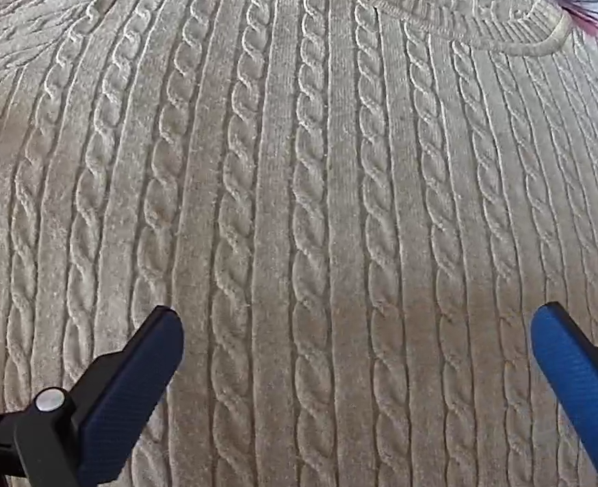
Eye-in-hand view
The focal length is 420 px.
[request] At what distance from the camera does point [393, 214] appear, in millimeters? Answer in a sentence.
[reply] I'd estimate 162 mm.
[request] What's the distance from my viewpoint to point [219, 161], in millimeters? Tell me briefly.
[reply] 157 mm or so.
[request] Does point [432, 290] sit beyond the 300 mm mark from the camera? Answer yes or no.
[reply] no
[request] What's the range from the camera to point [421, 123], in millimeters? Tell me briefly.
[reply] Depth: 183 mm.
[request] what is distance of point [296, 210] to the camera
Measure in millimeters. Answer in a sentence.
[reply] The camera is 156 mm from point [296, 210].
